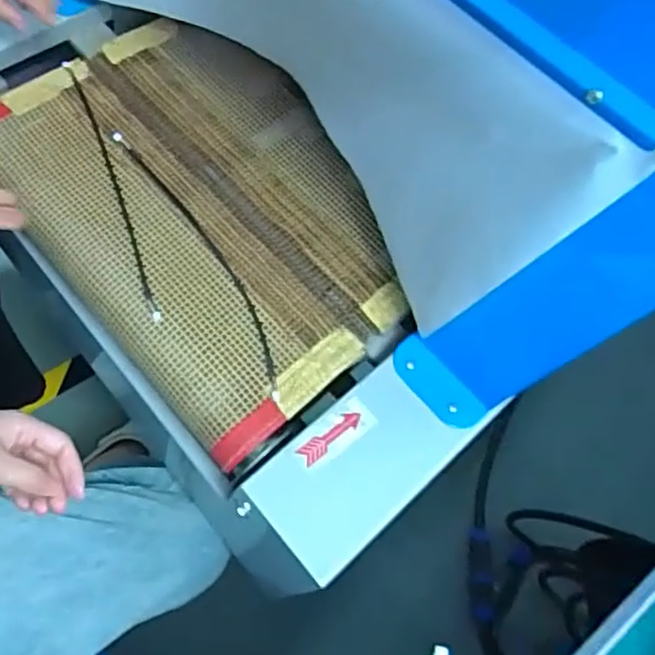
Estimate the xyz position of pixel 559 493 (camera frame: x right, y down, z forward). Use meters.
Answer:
(0.314, 0.228, 1.045)

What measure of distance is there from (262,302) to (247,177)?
128mm

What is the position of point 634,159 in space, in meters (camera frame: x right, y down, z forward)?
(0.143, -0.082, 0.343)

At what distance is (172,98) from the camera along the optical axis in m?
0.616

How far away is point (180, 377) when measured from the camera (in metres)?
0.522

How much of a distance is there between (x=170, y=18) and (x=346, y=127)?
8.94 inches

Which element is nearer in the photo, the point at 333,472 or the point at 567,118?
the point at 567,118

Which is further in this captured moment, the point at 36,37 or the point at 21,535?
the point at 36,37

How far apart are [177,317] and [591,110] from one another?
325mm

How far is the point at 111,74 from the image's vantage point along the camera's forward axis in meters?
0.607

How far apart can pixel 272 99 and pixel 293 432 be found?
0.338m

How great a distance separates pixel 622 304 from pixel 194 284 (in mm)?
305

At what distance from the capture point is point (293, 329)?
548mm

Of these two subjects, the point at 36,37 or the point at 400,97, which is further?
the point at 36,37

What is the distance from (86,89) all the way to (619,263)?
0.474m

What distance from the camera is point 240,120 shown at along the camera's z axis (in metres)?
0.628

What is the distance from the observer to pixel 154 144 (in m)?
0.588

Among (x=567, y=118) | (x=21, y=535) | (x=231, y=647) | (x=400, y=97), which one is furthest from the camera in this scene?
(x=231, y=647)

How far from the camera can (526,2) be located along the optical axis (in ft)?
1.066

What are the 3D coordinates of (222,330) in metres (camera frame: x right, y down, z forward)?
(-0.086, 0.002, 0.531)

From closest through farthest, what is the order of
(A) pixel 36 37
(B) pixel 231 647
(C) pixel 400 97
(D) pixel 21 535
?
1. (C) pixel 400 97
2. (D) pixel 21 535
3. (A) pixel 36 37
4. (B) pixel 231 647

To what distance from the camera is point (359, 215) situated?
610 mm

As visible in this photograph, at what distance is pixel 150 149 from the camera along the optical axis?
583mm
